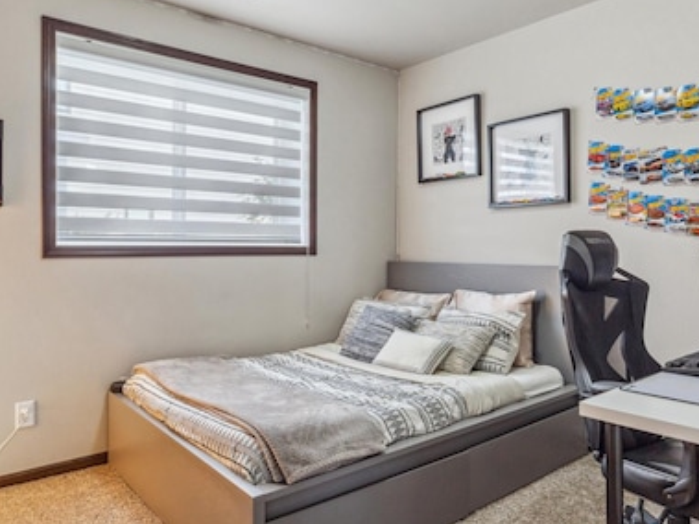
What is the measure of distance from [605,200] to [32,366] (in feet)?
10.1

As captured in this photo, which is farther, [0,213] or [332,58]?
[332,58]

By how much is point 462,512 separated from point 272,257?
1892mm

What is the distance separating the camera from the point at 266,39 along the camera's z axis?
355cm

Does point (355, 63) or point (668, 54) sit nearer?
point (668, 54)

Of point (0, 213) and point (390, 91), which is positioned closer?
point (0, 213)

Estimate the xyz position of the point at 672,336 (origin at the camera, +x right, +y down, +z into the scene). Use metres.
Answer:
(1.62, 0.37, 2.86)

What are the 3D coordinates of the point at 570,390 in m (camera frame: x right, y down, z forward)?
(1.19, 0.68, 3.09)

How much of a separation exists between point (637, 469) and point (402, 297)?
220 cm

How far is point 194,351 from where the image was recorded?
10.9ft

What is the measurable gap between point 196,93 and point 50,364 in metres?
1.68

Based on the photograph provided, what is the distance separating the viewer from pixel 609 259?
2.11 metres

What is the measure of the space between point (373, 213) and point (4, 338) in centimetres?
244

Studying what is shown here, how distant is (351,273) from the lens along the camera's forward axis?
13.3 feet

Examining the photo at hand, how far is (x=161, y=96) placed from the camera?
10.4 ft

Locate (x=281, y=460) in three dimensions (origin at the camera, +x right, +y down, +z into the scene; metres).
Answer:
(-0.22, 0.64, 1.89)

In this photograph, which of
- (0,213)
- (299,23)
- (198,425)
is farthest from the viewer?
(299,23)

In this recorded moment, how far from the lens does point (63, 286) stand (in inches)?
113

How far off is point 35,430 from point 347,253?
213 cm

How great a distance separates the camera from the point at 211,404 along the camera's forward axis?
2.27 m

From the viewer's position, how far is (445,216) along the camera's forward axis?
3.97m

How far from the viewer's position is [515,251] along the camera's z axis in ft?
11.6

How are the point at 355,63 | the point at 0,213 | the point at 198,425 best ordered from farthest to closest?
the point at 355,63 > the point at 0,213 > the point at 198,425
